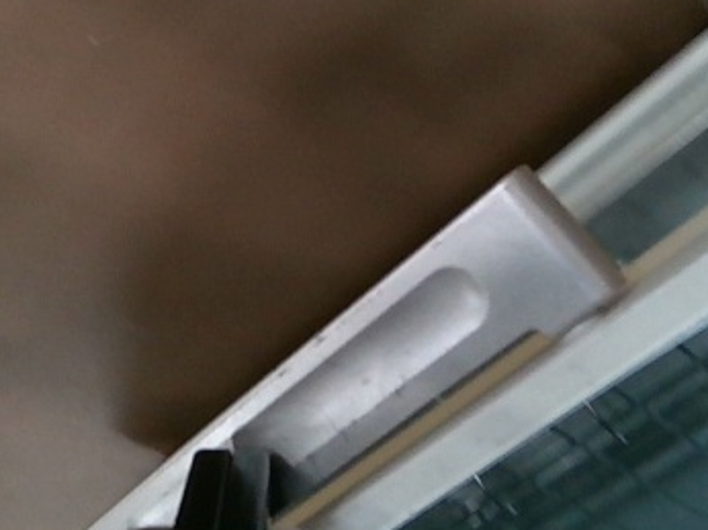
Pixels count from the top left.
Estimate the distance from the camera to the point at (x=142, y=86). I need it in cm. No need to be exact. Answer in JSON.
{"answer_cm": 25}
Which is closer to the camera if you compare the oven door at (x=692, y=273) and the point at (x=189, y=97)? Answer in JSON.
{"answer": "oven door at (x=692, y=273)"}
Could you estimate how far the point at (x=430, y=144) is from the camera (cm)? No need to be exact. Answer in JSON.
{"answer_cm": 29}
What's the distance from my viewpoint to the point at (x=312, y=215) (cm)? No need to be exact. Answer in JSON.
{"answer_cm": 30}
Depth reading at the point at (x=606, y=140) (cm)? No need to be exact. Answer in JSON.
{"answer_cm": 27}
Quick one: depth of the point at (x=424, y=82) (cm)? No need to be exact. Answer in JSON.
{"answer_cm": 27}
